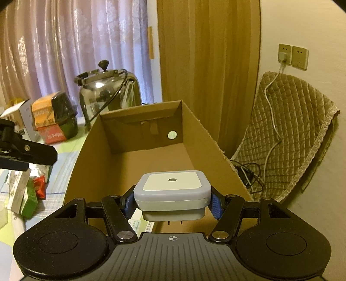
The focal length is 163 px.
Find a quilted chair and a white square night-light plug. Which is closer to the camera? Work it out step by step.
Quilted chair: pixel (287, 138), depth ≈ 50.0 cm
White square night-light plug: pixel (173, 192), depth ≈ 10.2 cm
Depths: 10.2 < 50.0
Closer: white square night-light plug
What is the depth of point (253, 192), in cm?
66.1
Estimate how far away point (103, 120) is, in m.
0.367
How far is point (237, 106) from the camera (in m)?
0.784
